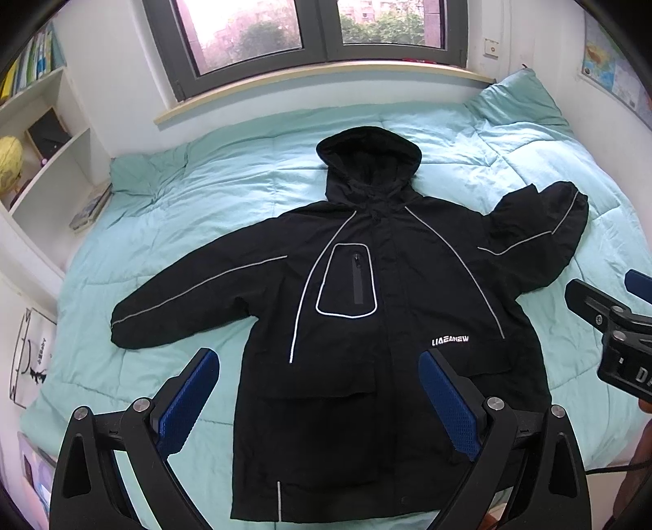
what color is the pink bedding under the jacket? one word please turquoise
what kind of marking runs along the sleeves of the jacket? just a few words thin pale piping lines
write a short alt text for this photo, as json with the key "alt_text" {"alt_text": "a hooded jacket laid out on a bed below a window, with robot grippers in the foreground"}
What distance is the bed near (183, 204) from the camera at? 0.619m
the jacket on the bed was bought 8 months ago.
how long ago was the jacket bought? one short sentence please the jacket was bought 8 months ago.
